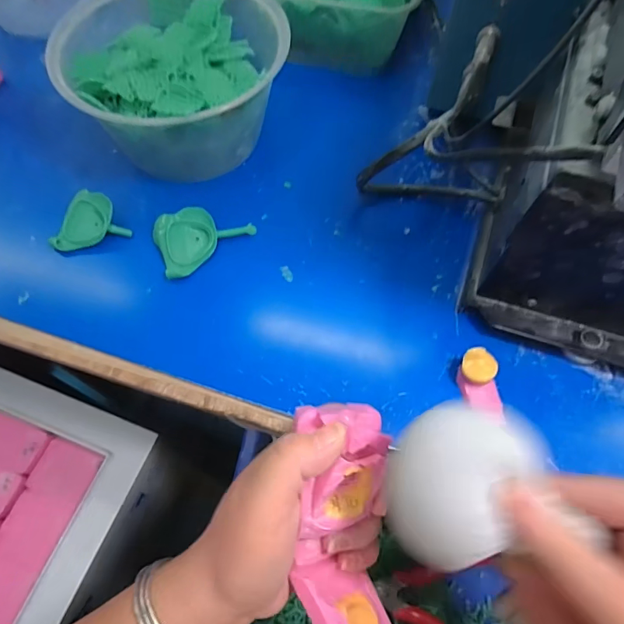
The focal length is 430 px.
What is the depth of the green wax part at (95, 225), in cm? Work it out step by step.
Edges: (51, 237), (131, 237)
Actual size ≈ 6.0 cm
Apparent size = 131 − 51 = 80 px
Distance from the camera = focal length × actual size ÷ apparent size = 430 × 6.0 ÷ 80 = 32.2 cm
